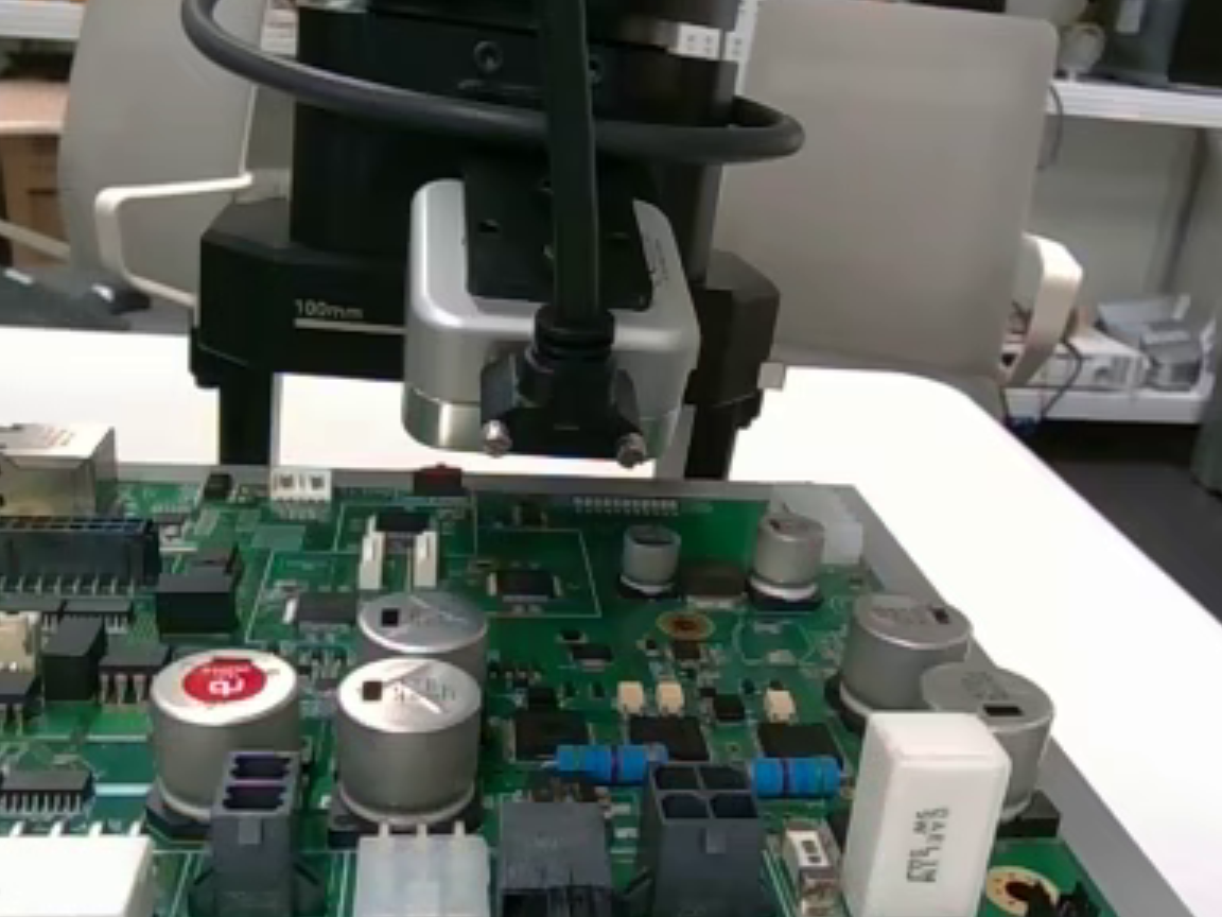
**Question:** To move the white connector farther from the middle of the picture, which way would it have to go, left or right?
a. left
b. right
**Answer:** a.

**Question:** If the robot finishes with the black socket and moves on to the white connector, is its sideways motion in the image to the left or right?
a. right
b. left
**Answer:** b.

